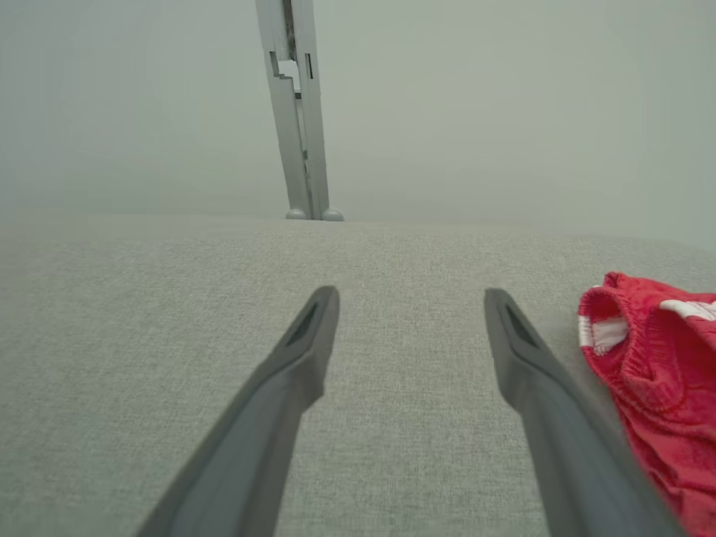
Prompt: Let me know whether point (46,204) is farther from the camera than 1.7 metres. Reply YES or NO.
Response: NO

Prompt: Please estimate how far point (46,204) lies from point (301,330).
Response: approximately 0.922 metres

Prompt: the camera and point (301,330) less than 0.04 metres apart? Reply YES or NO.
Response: NO

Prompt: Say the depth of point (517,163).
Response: approximately 0.623 metres

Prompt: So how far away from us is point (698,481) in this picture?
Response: approximately 0.135 metres

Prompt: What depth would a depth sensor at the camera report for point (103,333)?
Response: approximately 0.270 metres

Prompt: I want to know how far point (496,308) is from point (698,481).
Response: approximately 0.136 metres

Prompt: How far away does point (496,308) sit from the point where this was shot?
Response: approximately 0.095 metres

